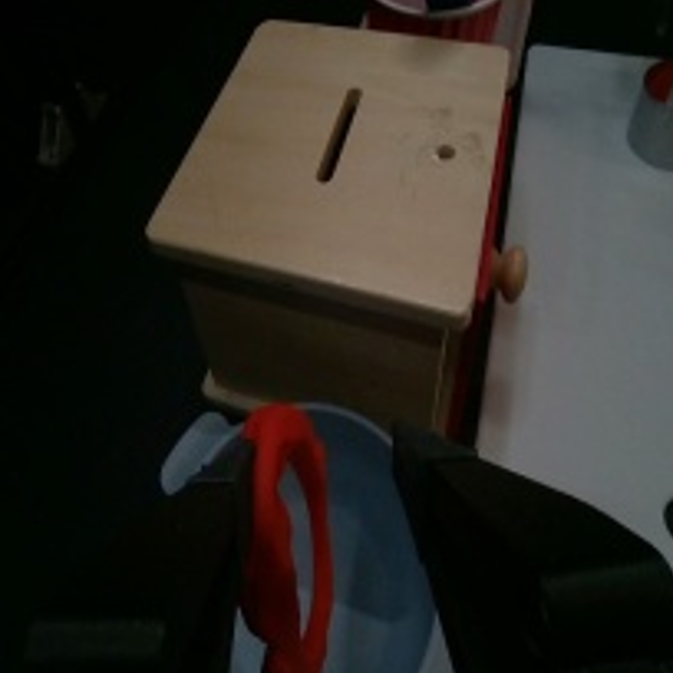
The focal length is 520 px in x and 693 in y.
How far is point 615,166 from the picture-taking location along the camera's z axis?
1.235ft

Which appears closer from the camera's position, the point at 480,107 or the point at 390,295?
the point at 390,295

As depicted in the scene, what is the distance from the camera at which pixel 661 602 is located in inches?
2.87

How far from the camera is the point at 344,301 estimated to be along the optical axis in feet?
0.72

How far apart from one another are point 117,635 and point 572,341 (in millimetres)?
296

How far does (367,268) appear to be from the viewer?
0.691ft

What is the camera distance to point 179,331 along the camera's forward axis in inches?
13.16

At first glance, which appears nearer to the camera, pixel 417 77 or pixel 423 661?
pixel 423 661

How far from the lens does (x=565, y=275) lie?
33.3cm

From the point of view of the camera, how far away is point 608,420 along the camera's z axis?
28.4 centimetres

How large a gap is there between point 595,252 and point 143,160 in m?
0.34

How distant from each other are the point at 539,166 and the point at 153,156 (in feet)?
0.98

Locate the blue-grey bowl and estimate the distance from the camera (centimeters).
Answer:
(390, 578), 23.9 centimeters

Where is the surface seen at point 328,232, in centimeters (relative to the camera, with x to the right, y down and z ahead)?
(-0.4, -3.3, 22.1)

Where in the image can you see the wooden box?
(338, 196)

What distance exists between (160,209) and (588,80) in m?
0.36

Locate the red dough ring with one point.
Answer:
[285, 565]

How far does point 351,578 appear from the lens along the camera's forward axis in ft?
0.81

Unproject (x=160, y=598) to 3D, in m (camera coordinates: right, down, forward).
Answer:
(-0.026, 0.029, 0.073)

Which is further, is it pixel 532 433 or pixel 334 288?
pixel 532 433
